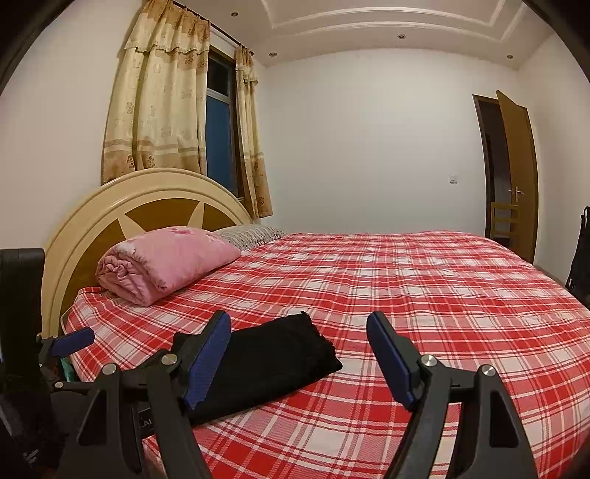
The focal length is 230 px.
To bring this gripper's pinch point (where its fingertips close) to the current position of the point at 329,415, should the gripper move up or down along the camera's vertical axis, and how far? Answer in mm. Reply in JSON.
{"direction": "down", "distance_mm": 203}

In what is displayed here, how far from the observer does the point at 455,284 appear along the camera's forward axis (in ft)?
1.978

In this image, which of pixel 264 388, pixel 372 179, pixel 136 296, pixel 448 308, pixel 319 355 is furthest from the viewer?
pixel 372 179

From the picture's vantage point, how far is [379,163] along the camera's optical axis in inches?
84.26

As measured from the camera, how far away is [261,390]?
0.307 m

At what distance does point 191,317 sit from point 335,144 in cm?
225.8

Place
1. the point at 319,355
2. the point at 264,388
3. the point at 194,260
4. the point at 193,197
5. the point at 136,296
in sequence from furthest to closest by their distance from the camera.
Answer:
the point at 193,197, the point at 194,260, the point at 136,296, the point at 319,355, the point at 264,388

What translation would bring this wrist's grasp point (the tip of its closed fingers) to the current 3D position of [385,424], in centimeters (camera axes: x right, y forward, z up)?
(12.5, 10.7, -20.6)

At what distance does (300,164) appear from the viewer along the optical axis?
2378 mm

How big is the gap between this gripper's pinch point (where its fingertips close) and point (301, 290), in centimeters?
59.2

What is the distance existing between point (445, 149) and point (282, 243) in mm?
2065

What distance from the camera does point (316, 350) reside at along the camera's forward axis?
0.369 meters

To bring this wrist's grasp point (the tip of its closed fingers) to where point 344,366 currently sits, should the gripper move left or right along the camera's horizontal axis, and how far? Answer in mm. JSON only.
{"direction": "right", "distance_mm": 87}

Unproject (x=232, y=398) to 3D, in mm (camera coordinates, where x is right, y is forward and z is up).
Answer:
(-98, 287, -223)

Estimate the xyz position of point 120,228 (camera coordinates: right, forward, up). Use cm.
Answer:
(-89.1, 88.7, 12.4)

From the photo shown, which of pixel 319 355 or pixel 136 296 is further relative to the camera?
pixel 136 296

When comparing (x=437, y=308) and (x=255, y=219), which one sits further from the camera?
(x=255, y=219)

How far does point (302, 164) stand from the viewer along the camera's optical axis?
7.791ft

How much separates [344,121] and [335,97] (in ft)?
1.107

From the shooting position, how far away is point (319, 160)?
231.3 cm

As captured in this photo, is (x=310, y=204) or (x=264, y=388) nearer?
(x=264, y=388)

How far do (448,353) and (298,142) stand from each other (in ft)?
8.167

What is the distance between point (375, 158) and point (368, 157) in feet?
0.235

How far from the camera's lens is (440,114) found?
179.0cm

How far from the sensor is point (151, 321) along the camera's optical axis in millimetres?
536

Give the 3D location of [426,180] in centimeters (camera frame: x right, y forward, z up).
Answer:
(136.6, 203.7, 77.4)

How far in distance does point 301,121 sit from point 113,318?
2.546 metres
